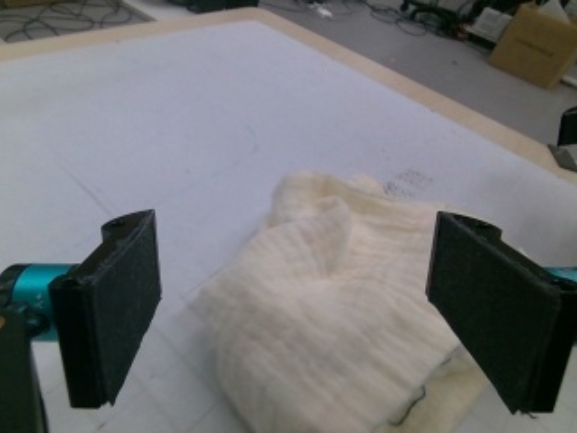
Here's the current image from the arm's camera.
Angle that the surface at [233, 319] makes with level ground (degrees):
50
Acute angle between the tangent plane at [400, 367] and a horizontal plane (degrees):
14
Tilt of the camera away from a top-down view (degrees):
48
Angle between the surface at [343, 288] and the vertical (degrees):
52
